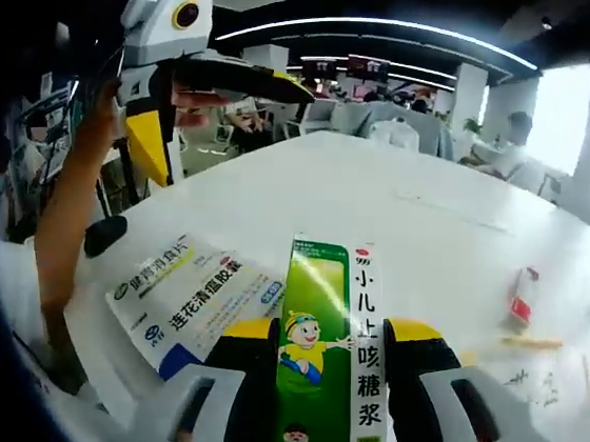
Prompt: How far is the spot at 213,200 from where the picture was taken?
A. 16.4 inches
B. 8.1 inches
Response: A

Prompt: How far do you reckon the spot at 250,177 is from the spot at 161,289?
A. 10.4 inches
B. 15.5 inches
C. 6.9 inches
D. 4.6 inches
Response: B

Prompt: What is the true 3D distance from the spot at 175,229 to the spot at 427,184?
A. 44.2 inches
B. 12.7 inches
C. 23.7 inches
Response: C

